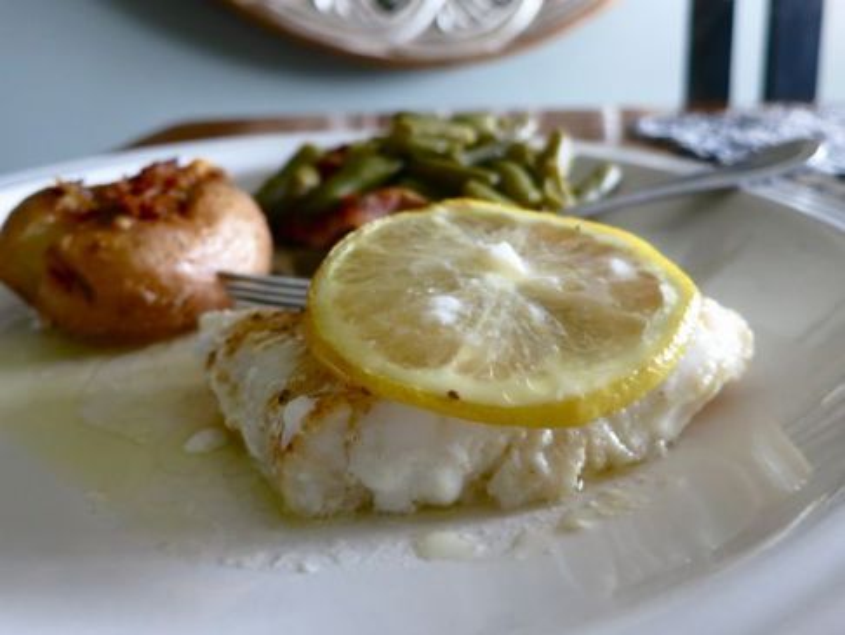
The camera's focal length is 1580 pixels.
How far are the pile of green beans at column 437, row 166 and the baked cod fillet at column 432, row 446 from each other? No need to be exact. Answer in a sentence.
They're about 150 mm apart.
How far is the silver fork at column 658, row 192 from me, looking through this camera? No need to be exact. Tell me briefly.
374 mm, roughly.
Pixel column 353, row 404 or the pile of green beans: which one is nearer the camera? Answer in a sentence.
Pixel column 353, row 404 is closest.
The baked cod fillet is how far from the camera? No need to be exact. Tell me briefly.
Close to 267 mm.
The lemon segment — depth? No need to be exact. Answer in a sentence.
The camera is 272 mm from the lemon segment.
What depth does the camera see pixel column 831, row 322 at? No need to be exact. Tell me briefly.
Approximately 307 mm.
